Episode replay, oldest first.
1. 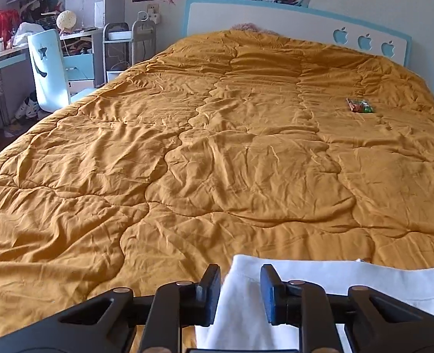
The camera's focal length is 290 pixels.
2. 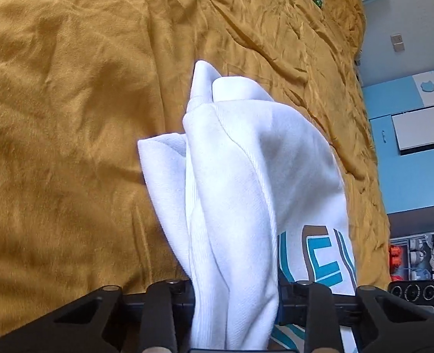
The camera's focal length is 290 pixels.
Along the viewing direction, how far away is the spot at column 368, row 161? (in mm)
782
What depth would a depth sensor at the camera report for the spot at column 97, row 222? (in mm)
100
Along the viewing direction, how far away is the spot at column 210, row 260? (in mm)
103
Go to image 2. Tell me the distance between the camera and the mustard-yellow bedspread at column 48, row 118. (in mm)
90
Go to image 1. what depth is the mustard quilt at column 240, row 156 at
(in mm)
566
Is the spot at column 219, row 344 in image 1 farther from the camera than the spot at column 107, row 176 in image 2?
Yes.
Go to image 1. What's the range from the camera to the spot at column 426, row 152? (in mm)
725
